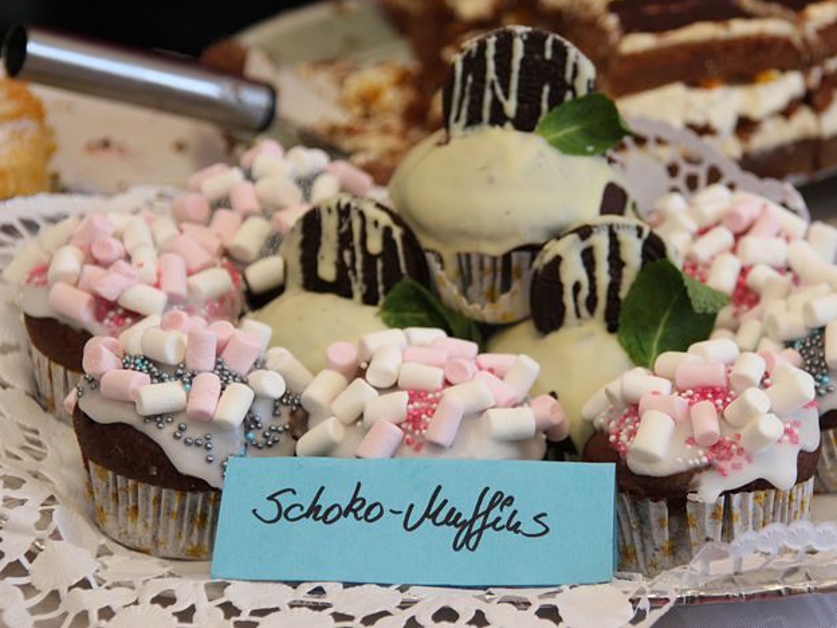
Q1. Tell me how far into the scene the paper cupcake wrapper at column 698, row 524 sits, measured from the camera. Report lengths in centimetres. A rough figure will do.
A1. approx. 51cm

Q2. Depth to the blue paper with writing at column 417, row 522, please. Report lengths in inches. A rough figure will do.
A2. approx. 20in

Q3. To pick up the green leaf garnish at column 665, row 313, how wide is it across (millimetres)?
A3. approx. 25mm

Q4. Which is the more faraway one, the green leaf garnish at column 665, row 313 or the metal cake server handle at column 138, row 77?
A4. the metal cake server handle

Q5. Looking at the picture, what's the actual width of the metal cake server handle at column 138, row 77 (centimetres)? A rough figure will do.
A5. approx. 2cm

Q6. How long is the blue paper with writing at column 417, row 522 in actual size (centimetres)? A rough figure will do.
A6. approx. 10cm

